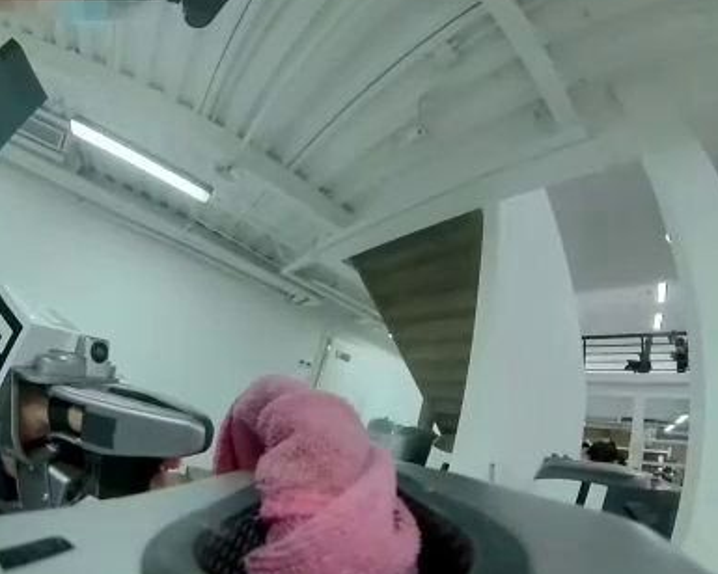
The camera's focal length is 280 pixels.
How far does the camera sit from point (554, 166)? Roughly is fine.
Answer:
roughly 1.2 m
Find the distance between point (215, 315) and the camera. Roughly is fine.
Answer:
roughly 3.0 m
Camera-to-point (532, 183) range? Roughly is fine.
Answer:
roughly 1.4 m
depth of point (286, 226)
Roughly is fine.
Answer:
roughly 2.8 m
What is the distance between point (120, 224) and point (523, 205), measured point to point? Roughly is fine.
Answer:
roughly 3.8 m
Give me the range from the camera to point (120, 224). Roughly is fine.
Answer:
roughly 2.5 m
